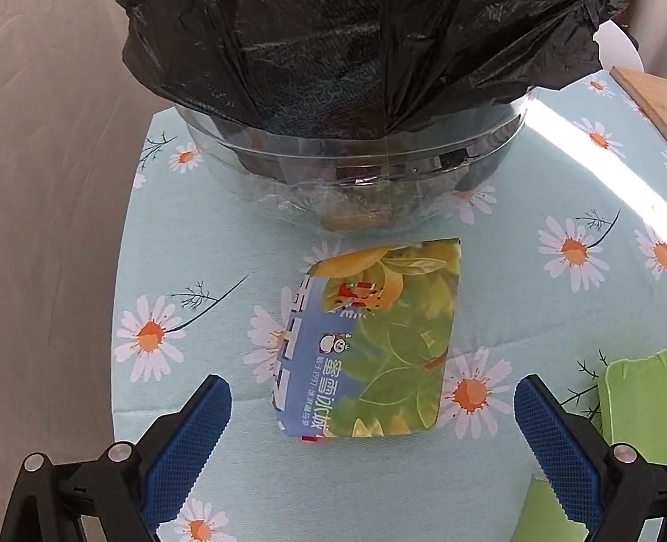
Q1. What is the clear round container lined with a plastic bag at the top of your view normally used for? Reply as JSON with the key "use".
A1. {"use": "holding rubbish"}

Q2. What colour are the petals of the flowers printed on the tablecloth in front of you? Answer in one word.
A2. White

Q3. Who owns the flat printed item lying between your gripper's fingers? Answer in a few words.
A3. Can't tell from the photo.

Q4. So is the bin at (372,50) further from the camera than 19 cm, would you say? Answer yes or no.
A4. no

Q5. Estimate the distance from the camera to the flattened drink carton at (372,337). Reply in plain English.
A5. Close to 16.6 cm.

